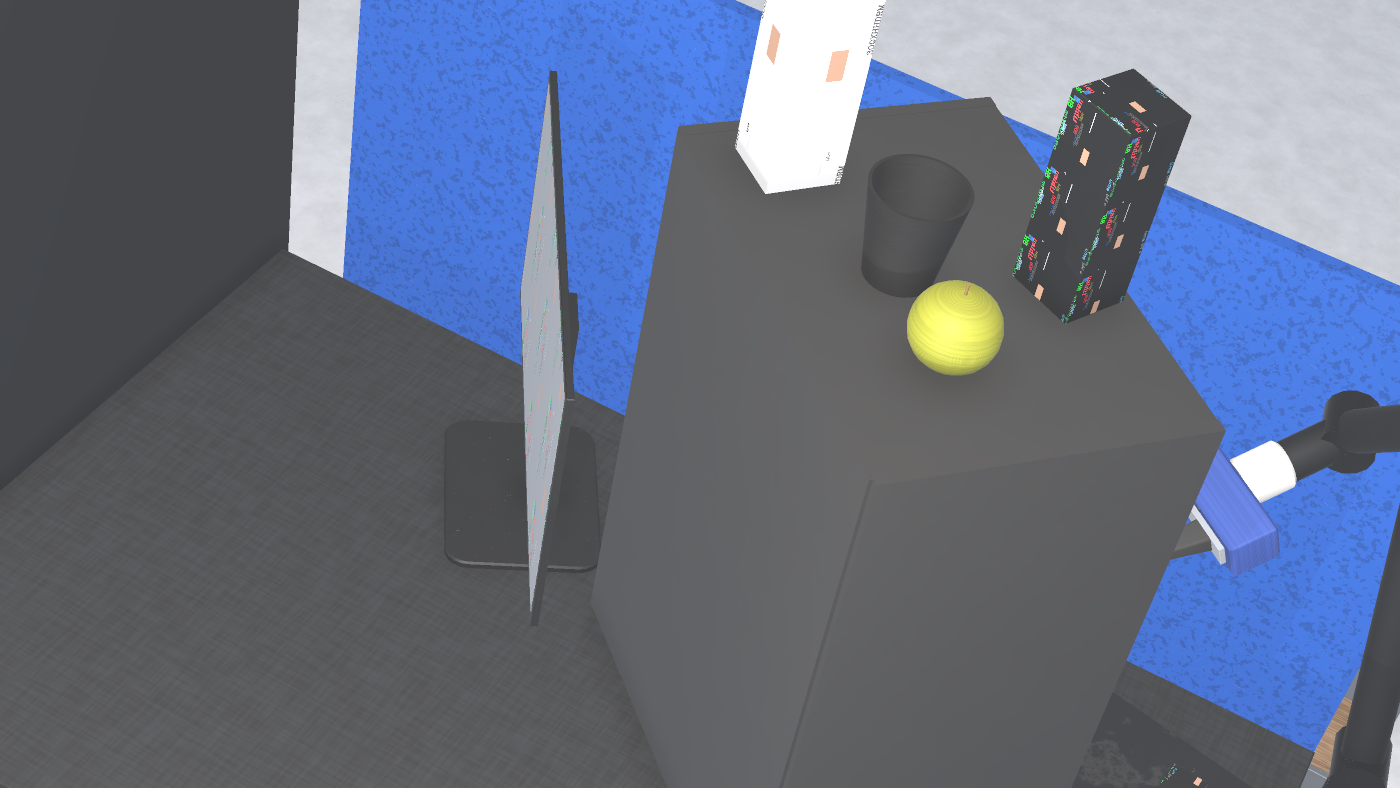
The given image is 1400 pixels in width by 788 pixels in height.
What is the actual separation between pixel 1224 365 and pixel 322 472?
0.982 m

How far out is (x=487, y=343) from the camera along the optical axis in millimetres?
2958

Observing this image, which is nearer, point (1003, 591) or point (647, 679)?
point (1003, 591)

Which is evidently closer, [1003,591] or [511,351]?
[1003,591]

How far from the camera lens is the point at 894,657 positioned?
1.899m

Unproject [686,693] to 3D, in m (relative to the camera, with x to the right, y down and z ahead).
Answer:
(-0.013, 0.286, 2.186)

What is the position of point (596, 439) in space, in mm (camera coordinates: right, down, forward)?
(-118, 52, 2622)

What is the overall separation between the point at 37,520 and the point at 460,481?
1.474 ft

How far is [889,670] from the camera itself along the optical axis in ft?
6.265

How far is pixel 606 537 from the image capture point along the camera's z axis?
235.7cm

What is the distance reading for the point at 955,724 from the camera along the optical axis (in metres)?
2.005

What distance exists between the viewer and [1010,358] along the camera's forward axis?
6.106 feet

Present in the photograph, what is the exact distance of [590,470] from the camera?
2.570 metres

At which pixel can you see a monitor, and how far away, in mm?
(499, 447), 2575 mm

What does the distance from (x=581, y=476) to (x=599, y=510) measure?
47 millimetres

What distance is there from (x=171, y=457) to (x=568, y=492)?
43.4 cm

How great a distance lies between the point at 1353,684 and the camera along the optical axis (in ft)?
11.337
